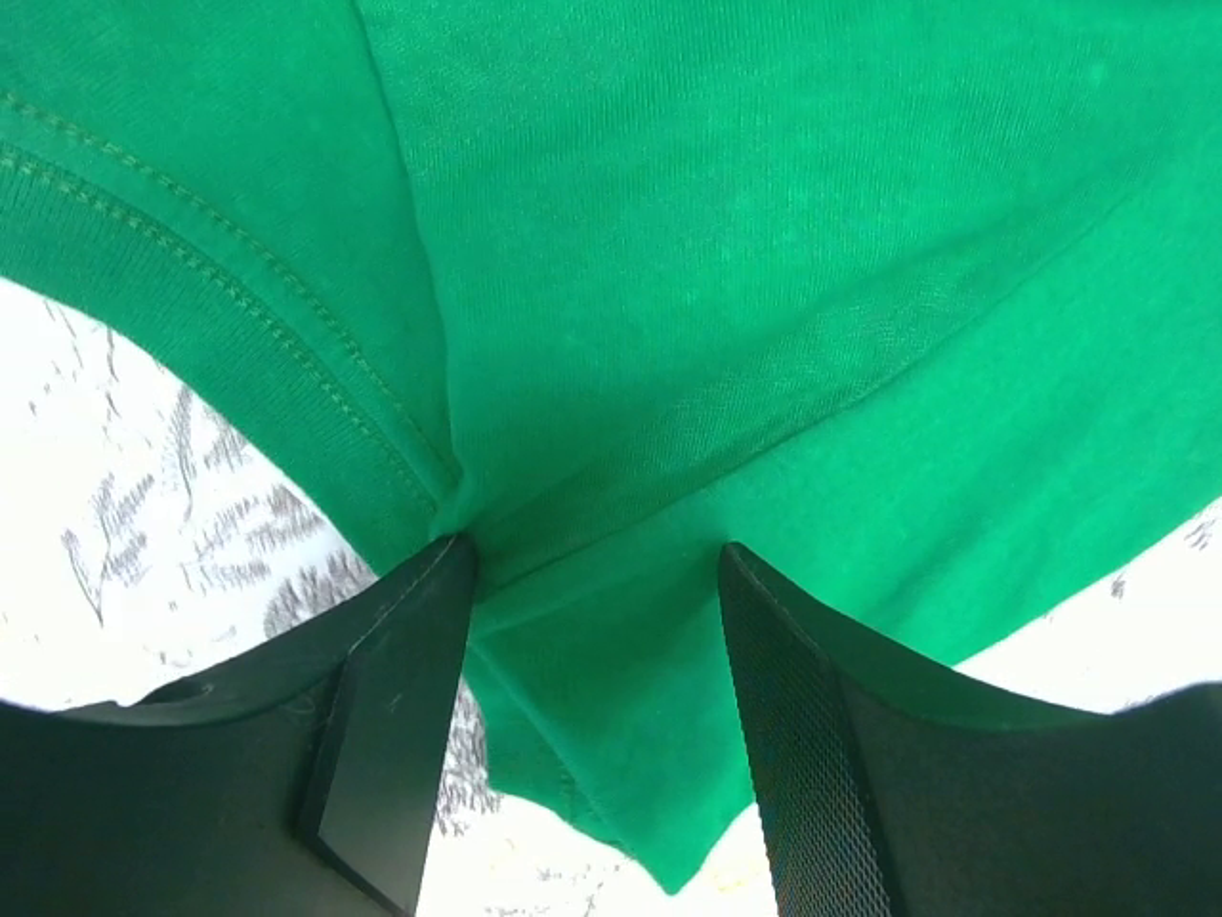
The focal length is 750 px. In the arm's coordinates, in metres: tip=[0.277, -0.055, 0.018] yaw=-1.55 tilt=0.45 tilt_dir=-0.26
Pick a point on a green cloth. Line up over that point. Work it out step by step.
Green cloth: at (613, 287)
Where the gripper would land: (589, 555)
Gap right in the image ≈ 0.004 m
Gap up in the image ≈ 0.053 m
Image right, in the arm's axes = (cos(yaw), sin(yaw)) = (cos(-1.55), sin(-1.55)) = (0.021, -1.000)
Image up, in the arm's axes = (-sin(yaw), cos(yaw)) = (1.000, 0.021)
Move = gap right × image right + gap up × image up = 0.004 × (0.021, -1.000) + 0.053 × (1.000, 0.021) = (0.053, -0.003) m
Goal = tip + move = (0.277, -0.055) + (0.053, -0.003) = (0.330, -0.058) m
Length of the move = √(0.053² + (-0.003)²) = 0.053 m
Lined up before the move (within 0.02 m)? 0.053 ≥ 0.02, so no
